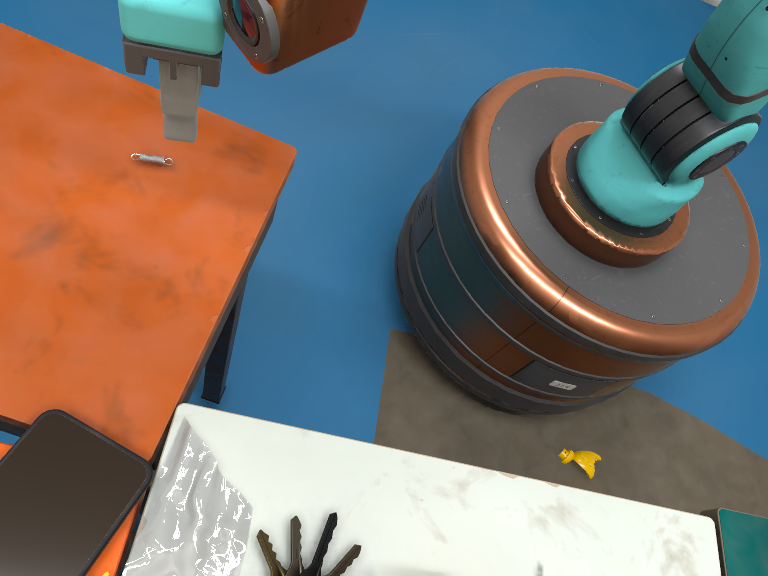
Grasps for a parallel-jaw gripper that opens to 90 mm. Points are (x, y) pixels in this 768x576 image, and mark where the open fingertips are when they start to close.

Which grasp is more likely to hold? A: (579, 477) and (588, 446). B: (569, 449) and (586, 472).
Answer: A

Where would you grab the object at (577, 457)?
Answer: [[564, 443], [591, 479]]

